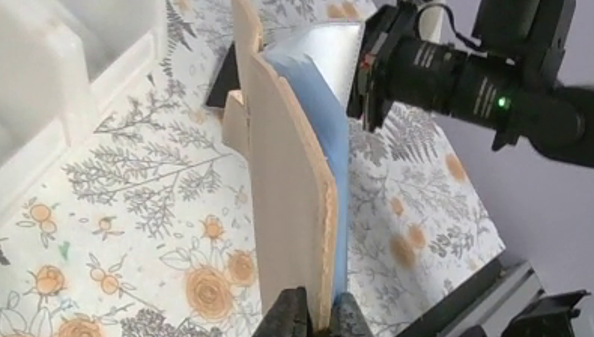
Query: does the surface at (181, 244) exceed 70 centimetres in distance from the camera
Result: No.
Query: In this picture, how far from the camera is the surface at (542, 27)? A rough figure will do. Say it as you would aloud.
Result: Forty-nine centimetres.
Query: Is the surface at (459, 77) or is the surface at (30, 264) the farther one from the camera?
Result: The surface at (459, 77).
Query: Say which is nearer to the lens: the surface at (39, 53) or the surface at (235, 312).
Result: The surface at (39, 53).
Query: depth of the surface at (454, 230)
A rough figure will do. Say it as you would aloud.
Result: Seventy-five centimetres.
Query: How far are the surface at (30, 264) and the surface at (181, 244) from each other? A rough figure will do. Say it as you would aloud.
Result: Eleven centimetres.
